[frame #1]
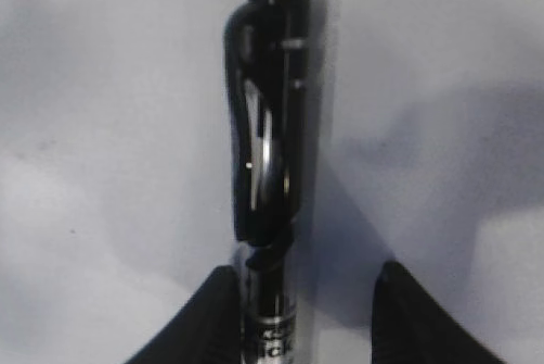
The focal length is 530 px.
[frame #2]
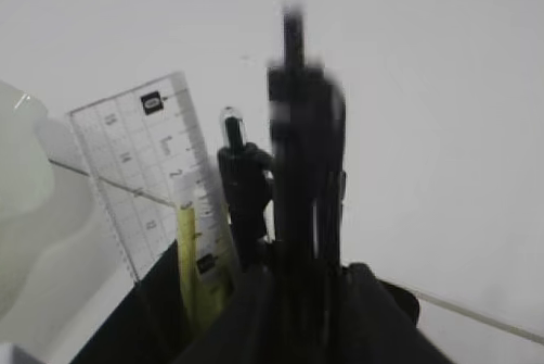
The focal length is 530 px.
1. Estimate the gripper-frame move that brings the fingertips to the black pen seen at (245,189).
Move 1.5 cm to the left, 0.9 cm up and 2.9 cm forward.
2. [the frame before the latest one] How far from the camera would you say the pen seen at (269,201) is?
Looks like 10.3 cm.
